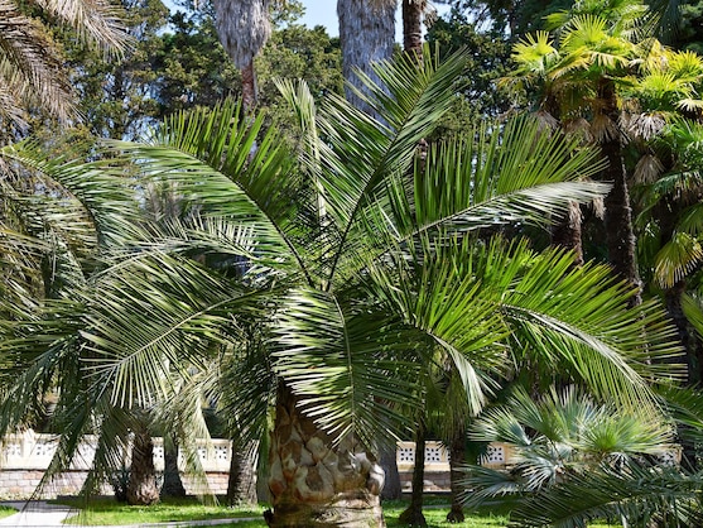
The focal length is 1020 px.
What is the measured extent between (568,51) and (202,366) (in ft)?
31.1

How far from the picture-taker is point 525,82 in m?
16.3

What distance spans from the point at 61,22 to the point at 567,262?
8.36m

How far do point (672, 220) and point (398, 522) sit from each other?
25.4ft

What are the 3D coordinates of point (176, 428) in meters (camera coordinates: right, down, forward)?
(-2.62, 2.46, 15.20)

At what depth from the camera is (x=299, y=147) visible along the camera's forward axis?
8876 millimetres

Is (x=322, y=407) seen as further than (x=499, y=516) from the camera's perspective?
No

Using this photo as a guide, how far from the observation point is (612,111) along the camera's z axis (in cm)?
1540

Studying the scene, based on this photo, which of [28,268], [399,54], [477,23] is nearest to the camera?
[399,54]

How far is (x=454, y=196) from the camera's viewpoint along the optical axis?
7732mm

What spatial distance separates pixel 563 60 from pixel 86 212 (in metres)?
7.64

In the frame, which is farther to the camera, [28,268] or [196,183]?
[28,268]

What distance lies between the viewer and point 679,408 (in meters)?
7.91

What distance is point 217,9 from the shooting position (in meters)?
23.1

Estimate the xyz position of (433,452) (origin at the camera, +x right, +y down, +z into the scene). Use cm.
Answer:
(237, 546, 2941)

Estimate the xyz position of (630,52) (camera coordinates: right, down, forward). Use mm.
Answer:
(4250, -3221, 15487)

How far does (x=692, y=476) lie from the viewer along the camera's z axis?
7461 mm

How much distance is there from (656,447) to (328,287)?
11.0ft

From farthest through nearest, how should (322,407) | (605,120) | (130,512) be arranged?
1. (130,512)
2. (605,120)
3. (322,407)

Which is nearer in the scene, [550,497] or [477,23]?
[550,497]

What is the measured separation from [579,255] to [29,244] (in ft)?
27.5

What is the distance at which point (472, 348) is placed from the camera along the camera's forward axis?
6685 mm

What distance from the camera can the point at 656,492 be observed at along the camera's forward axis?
7.36 m
